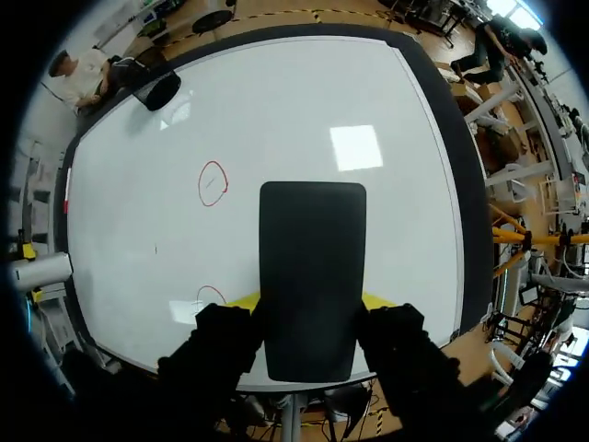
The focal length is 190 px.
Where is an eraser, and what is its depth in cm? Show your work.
Position in the image: (311, 276)
Edge pixels: (259, 282), (363, 282)
Size in the image = 363 − 259 = 104 px
Real size ≈ 4.9 cm
Depth = focal length × real size ÷ size in the image = 190 × 4.9 ÷ 104 = 9.0 cm
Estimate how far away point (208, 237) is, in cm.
22.0
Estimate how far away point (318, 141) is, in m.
0.228
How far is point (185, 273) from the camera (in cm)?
21.7
